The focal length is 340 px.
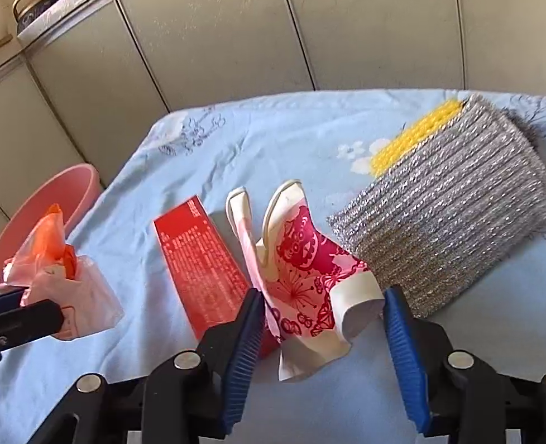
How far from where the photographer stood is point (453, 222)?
16.3 cm

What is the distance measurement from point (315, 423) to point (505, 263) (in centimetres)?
13.2

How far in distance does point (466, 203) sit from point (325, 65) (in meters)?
0.709

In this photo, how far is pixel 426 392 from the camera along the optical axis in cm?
6.6

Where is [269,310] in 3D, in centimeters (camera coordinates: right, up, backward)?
(-0.2, -3.4, -13.1)

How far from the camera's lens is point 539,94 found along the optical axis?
71.6cm

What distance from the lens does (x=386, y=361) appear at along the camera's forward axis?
15.1 cm

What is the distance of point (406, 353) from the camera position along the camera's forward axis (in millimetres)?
84

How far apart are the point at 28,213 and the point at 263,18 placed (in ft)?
2.070

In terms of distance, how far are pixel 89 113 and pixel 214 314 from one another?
966 millimetres

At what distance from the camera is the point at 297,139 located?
0.997 feet

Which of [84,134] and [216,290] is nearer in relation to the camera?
[216,290]

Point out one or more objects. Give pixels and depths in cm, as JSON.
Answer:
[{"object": "crushed pink paper cup", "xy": [309, 280], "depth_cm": 13.0}, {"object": "red box", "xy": [205, 275], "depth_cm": 20.1}]

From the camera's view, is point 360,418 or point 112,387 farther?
point 360,418

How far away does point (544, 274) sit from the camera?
14.2cm

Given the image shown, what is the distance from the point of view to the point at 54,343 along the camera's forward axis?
23.7cm

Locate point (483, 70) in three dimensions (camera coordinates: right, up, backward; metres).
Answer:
(0.535, 0.395, -0.708)

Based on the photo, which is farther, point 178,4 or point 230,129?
point 178,4
